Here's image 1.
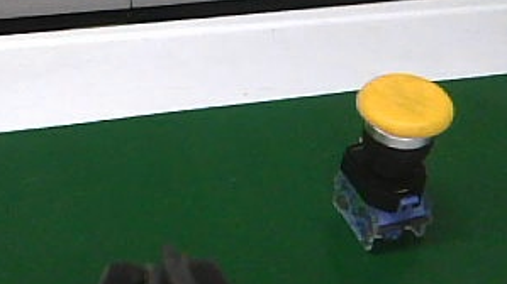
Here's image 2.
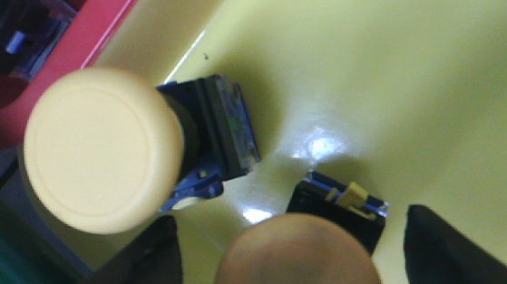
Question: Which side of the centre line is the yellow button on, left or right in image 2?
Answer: left

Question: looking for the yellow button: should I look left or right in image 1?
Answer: right

